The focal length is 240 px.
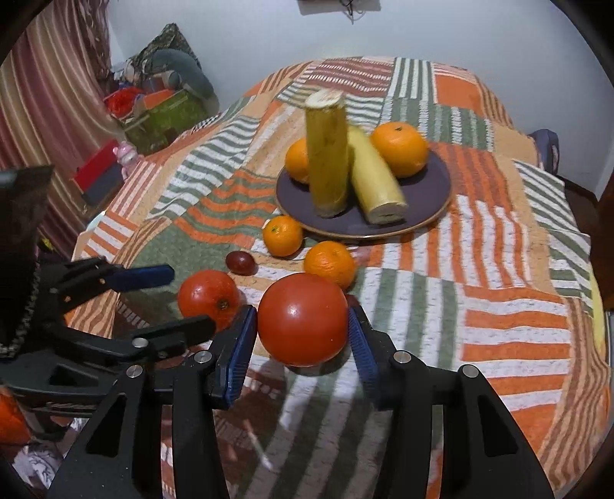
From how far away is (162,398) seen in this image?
0.061 m

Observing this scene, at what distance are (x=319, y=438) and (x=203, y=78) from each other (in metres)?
1.719

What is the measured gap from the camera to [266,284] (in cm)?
18.4

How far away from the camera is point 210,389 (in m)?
0.064

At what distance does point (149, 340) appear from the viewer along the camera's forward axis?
0.094 meters

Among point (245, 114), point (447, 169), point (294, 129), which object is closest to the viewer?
point (447, 169)

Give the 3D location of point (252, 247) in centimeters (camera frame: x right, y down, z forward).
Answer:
(-4.4, -0.6, 21.5)

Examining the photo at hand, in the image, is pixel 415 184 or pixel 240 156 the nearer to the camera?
pixel 415 184

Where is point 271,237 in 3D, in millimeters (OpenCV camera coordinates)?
(-24, -14, 191)

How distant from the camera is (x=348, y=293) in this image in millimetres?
165

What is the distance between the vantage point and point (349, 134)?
0.207 metres

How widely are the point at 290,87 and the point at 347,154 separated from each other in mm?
347

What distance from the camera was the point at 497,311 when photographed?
124 mm

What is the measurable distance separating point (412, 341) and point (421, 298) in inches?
1.24

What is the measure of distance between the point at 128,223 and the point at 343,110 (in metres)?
0.350

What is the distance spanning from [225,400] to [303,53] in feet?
4.789

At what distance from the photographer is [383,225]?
0.647 ft

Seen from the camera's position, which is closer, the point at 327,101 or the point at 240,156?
the point at 327,101

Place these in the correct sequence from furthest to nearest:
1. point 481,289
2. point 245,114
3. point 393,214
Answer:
1. point 245,114
2. point 393,214
3. point 481,289

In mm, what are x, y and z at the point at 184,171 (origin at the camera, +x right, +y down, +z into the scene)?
(-193, -138, 343)

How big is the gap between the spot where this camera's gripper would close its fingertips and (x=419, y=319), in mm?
78

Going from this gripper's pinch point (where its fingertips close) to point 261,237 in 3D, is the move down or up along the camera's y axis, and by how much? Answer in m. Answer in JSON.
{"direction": "up", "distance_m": 0.052}

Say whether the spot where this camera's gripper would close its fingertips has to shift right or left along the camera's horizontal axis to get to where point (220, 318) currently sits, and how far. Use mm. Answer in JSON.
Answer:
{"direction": "left", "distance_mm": 54}

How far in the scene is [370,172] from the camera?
7.39 inches

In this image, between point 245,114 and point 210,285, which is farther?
point 245,114

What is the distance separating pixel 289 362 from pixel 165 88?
1.700m

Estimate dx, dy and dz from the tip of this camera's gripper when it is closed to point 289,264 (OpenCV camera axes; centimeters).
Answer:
(-1.0, -2.8, 6.5)
